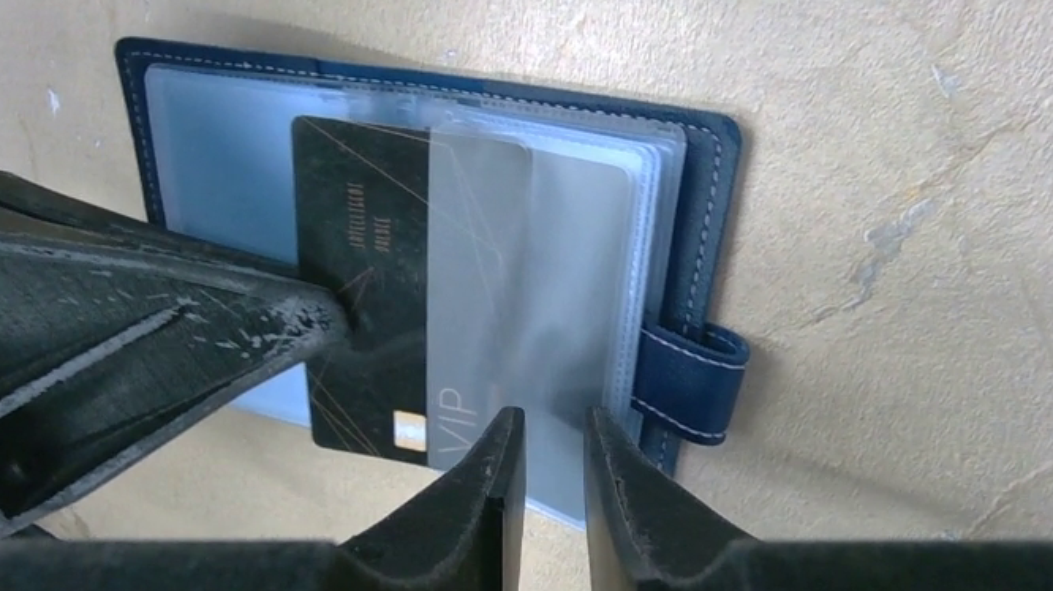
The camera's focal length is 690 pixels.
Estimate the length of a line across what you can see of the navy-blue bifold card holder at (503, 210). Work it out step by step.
Physical span ≈ 9.8 cm
Opposite edges: (399, 459), (448, 75)
Span in pixels = √((448 − 399)² + (459 − 75)²) = 387 px
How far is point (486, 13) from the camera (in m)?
0.147
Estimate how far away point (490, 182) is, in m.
0.144
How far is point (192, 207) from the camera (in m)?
0.184
